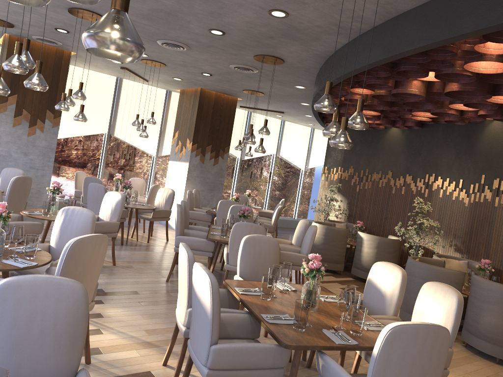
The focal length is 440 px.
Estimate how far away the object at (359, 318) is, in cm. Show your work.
Opposite edges: (360, 305), (354, 335)
Actual size ≈ 19.9 cm
Apparent size = √((360 − 354)² + (335 − 305)²) = 31 px
Depth = focal length × actual size / apparent size = 440 × 19.9 / 31 = 282.5 cm
